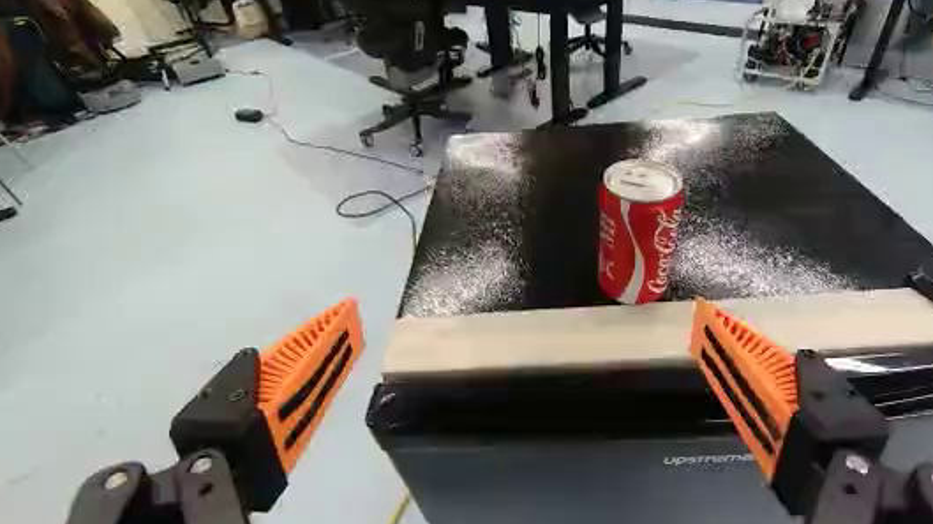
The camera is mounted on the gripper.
Operator: Am I right that the red soda can at pixel x=641, y=235 is wider than 4 inches? (yes/no)
Robot: no
Operator: Looking at this picture, how long is the red soda can at pixel x=641, y=235? Don't use digits.
Robot: four inches
Operator: What is the true 3D distance from the red soda can at pixel x=641, y=235 to the mini fridge at pixel x=597, y=521? Don't use digits.
Robot: ten inches
Operator: For my depth test, please say which of the mini fridge at pixel x=597, y=521 and the red soda can at pixel x=641, y=235 is the farther object.
Robot: the mini fridge
